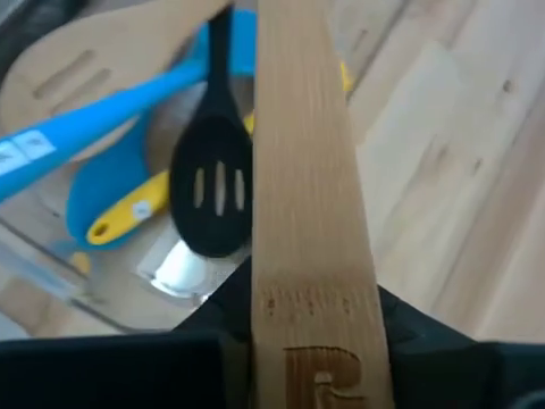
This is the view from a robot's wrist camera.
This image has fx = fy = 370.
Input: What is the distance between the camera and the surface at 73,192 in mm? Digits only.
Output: 211
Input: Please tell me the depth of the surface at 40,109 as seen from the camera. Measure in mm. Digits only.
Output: 196
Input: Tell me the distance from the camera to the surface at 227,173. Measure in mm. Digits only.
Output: 219
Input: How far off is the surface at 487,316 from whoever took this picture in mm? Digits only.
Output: 244
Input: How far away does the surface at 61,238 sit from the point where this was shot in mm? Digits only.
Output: 227
